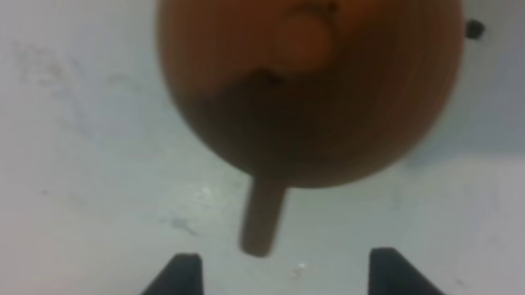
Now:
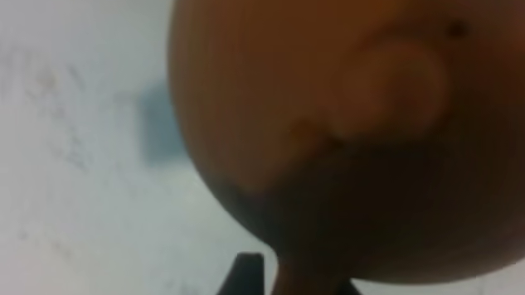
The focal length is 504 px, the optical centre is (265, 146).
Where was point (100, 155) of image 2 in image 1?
[99, 113]
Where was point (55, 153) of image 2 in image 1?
[64, 116]
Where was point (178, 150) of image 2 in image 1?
[159, 102]
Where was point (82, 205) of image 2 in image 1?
[89, 155]
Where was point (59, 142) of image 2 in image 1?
[66, 107]
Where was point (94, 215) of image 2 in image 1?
[99, 162]
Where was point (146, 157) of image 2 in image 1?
[135, 111]
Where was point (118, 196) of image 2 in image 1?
[116, 145]
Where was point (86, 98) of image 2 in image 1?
[84, 69]
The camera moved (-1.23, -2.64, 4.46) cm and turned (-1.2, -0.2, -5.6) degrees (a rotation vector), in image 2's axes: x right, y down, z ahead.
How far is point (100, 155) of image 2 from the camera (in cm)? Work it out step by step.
Match in image 1: (99, 113)
Lens distortion: small
With the camera's turn undone = (99, 113) rotated by (1.2, 0.2, 5.6) degrees = (105, 86)
Parallax in y = 86 - 155 = -69 px
Pixels from centre = 86 - 146 = -60 px
Depth = (focal length * move down - pixels from centre * move ahead) / parallax = (504 * (-2.64) - (-60) * 4.46) / (-69) = (-1330.56 - (-267.6)) / (-69) = -1062.96 / (-69) = 15.4 cm
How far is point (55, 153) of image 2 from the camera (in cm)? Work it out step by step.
Match in image 1: (64, 116)
Lens distortion: small
With the camera's turn undone = (64, 116) rotated by (1.2, 0.2, 5.6) degrees = (70, 86)
Parallax in y = 86 - 153 = -67 px
Pixels from centre = 86 - 146 = -60 px
Depth = (focal length * move down - pixels from centre * move ahead) / parallax = (504 * (-2.64) - (-60) * 4.46) / (-67) = (-1330.56 - (-267.6)) / (-67) = -1062.96 / (-67) = 15.9 cm
